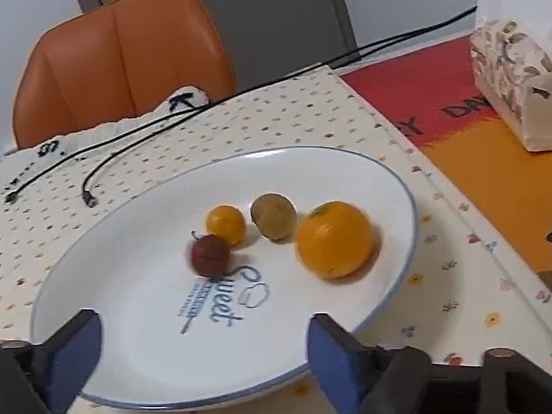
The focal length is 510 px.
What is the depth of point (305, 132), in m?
0.442
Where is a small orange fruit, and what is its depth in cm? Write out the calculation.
Location: (336, 243)
Edges: (299, 257), (369, 222)
Apparent span = √((369 - 299)² + (257 - 222)²) = 78 px
Actual span ≈ 3.8 cm
Distance from the camera = focal length · actual span / apparent span = 510 · 3.8 / 78 = 24.8 cm
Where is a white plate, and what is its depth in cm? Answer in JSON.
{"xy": [185, 341], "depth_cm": 25.3}
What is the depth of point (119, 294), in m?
0.302
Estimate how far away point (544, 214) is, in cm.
23.6
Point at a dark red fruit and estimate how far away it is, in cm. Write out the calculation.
Location: (212, 255)
Edges: (201, 276), (219, 237)
Apparent span = √((219 - 201)² + (276 - 237)²) = 43 px
Actual span ≈ 2.4 cm
Distance from the camera = focal length · actual span / apparent span = 510 · 2.4 / 43 = 28.5 cm
